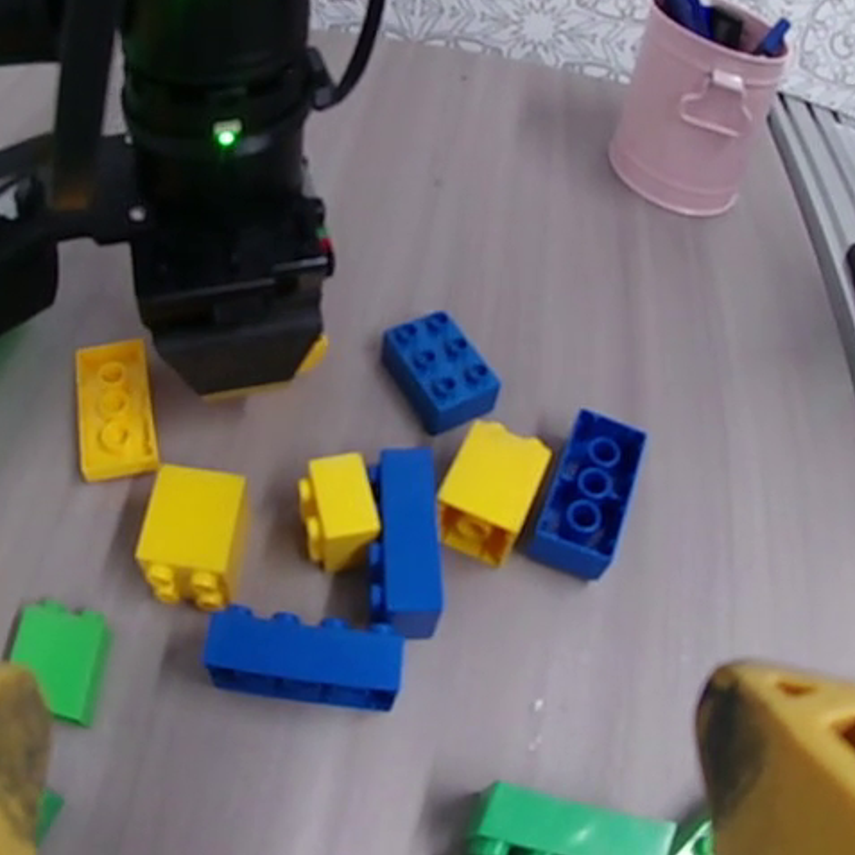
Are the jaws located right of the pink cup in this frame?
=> No
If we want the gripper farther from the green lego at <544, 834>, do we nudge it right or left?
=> Left
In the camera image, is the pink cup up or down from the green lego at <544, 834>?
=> Up
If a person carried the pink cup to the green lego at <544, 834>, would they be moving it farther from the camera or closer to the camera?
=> Closer
